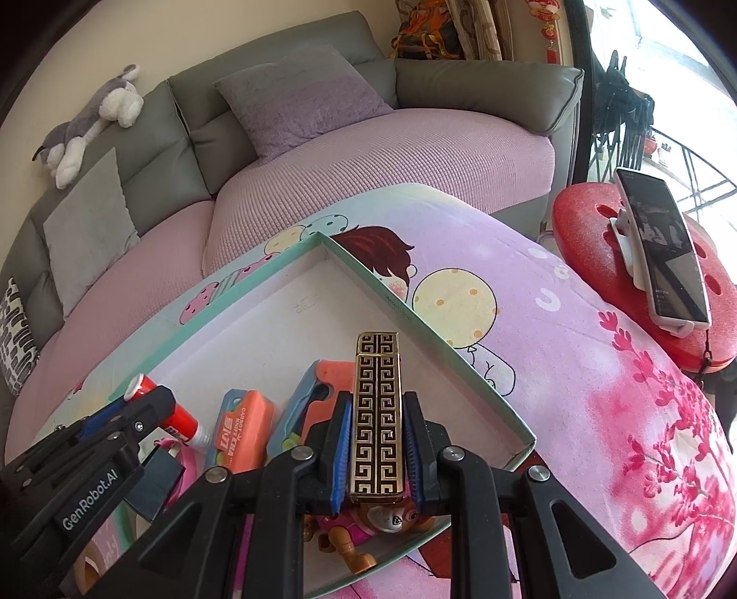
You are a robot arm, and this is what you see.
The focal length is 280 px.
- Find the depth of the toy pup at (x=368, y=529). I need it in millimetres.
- approximately 106 mm
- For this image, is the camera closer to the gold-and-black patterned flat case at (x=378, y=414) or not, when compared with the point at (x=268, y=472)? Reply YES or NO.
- NO
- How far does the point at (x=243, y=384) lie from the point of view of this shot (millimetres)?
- approximately 198 mm
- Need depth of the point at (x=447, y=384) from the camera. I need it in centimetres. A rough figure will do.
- approximately 16 cm
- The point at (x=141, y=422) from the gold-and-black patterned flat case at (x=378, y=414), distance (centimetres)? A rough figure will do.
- approximately 12 cm
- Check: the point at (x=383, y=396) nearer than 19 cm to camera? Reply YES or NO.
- YES
